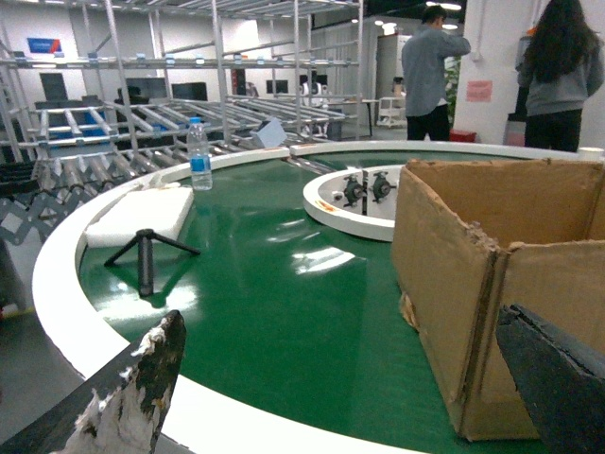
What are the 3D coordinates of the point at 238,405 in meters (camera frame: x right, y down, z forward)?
(-0.066, 0.151, 0.337)

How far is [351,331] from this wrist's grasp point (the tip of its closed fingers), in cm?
42.0

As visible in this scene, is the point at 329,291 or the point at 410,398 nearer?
the point at 410,398

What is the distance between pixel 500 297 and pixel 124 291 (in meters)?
0.547

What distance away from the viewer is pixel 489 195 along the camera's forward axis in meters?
0.575

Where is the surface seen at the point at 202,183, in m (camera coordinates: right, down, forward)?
(-0.321, -0.151, 1.115)

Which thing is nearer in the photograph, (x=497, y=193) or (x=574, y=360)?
(x=574, y=360)

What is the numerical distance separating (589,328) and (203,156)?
3.279ft

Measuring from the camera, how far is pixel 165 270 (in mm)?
673

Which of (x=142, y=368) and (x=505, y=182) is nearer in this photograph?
(x=142, y=368)

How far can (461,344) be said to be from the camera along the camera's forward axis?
32.5cm

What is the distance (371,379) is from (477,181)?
1.101ft

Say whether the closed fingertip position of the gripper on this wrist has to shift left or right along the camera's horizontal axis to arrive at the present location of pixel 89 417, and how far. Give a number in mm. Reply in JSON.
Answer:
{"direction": "left", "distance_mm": 47}

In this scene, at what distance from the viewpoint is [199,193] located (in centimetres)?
109.1

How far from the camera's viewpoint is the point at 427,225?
16.63 inches

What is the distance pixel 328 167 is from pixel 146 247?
874 mm

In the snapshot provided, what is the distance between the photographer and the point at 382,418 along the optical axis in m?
0.372

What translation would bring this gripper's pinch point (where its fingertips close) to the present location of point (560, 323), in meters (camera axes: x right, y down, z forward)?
(0.182, 0.046, 0.192)

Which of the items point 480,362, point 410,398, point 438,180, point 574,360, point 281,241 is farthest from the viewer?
point 281,241

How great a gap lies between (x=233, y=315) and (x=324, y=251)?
0.850 feet

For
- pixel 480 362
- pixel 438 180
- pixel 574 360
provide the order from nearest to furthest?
pixel 574 360
pixel 480 362
pixel 438 180

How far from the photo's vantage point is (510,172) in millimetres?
566

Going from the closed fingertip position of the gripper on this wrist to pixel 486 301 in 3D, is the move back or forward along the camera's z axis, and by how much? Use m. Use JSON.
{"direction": "forward", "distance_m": 0.191}

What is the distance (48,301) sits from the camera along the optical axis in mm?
501

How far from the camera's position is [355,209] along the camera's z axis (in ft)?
3.699

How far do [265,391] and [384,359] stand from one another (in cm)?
14.3

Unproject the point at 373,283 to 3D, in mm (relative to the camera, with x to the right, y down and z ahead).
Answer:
(101, 79, 630)
